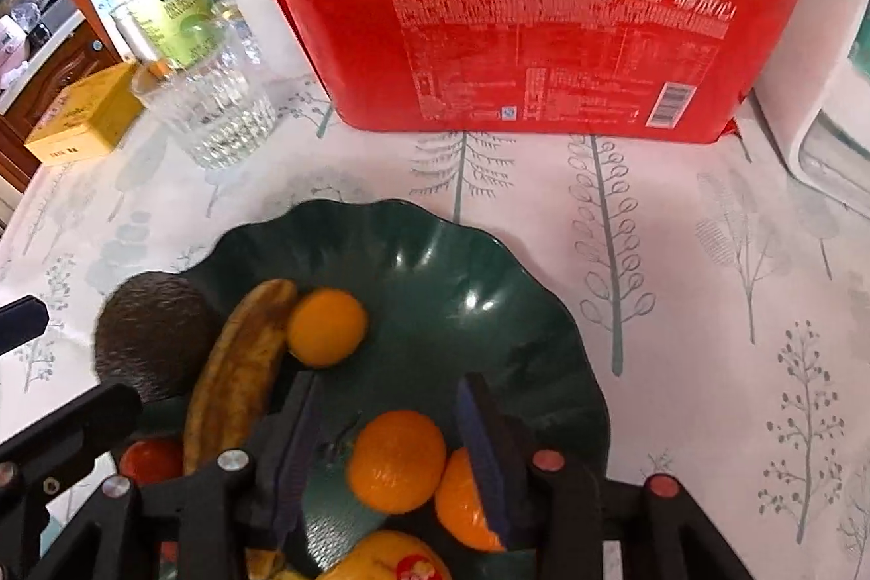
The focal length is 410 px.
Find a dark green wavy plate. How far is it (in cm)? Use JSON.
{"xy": [454, 272], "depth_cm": 18.5}
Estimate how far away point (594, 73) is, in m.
0.172
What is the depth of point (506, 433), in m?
0.092
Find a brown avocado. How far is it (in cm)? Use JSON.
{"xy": [156, 336], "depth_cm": 15.2}
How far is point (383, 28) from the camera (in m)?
0.166
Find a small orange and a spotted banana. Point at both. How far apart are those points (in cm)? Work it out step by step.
Small orange: pixel (326, 327), depth ≈ 17.2 cm
Spotted banana: pixel (236, 385), depth ≈ 16.0 cm
Difference across the image ≈ 4.6 cm
Depth difference = 17.2 - 16.0 = 1.2 cm
Straight-line distance = sqrt(difference across the image^2 + depth difference^2) = sqrt(4.6^2 + 1.2^2) = 4.8 cm
